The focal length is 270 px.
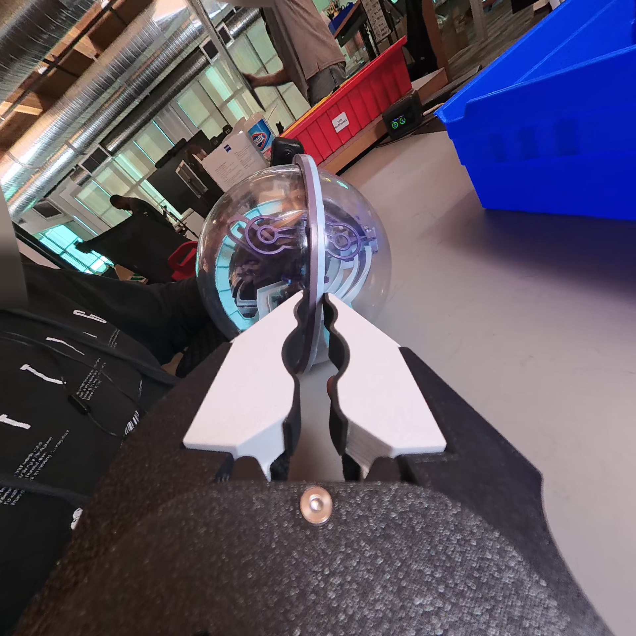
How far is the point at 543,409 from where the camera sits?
5.31 inches

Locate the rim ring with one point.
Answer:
(315, 220)

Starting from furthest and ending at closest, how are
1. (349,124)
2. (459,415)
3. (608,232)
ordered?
(349,124), (608,232), (459,415)

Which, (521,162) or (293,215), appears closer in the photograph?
(293,215)

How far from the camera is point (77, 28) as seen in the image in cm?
347.8

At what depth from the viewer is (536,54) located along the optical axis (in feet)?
0.746

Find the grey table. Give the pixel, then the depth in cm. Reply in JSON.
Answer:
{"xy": [482, 327], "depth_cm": 18.4}

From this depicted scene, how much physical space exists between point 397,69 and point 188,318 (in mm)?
787

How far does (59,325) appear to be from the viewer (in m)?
0.306

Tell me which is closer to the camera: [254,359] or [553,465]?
[254,359]

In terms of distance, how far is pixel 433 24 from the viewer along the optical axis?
2928mm

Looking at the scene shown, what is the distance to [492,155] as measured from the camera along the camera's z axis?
0.696 ft

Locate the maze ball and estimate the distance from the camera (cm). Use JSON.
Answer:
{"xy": [261, 247], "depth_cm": 16.0}

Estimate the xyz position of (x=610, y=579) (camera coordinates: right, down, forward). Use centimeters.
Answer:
(10.2, 9.1, 9.3)

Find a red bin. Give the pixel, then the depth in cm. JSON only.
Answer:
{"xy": [354, 99], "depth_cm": 68.1}

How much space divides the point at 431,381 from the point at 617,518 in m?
0.098

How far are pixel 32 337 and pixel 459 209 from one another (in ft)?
1.564

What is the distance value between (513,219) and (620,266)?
97 millimetres

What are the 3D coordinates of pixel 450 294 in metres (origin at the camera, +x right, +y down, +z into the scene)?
(0.109, -0.019, 0.220)

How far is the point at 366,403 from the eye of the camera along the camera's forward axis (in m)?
0.074

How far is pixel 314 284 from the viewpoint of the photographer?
0.451 ft
